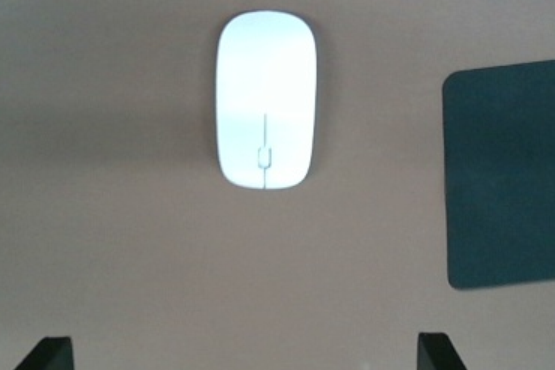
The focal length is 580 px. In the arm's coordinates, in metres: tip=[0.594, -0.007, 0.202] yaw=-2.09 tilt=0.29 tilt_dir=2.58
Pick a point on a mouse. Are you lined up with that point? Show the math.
Mouse: at (266, 83)
Spot straight below the gripper: (270, 106)
Error right in the image ≈ -0.002 m
Error up in the image ≈ 0.014 m
Image right, in the arm's axes = (cos(yaw), sin(yaw)) = (cos(-2.09), sin(-2.09)) = (-0.496, -0.868)
Image up, in the arm's axes = (-sin(yaw), cos(yaw)) = (0.868, -0.496)
Move = error right · image right + error up · image up = -0.002 · (-0.496, -0.868) + 0.014 · (0.868, -0.496) = (0.013, -0.005) m
Goal = tip + move = (0.594, -0.007) + (0.013, -0.005) = (0.607, -0.012) m
Distance to move = √(0.013² + (-0.005)²) = 0.014 m
Lined up (within 0.02 m)? 0.014 < 0.02, so yes
